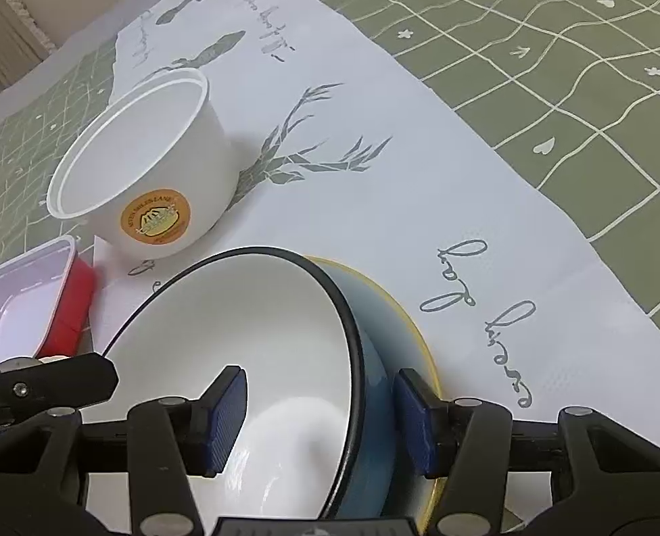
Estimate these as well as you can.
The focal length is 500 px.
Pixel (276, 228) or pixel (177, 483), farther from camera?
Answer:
Pixel (276, 228) sits farther back.
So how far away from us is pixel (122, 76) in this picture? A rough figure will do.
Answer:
I'd say 67 centimetres.
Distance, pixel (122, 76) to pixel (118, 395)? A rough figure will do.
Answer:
Just about 64 centimetres.
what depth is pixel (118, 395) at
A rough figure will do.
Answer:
17 centimetres from the camera.
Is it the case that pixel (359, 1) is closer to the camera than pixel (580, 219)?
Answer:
No.
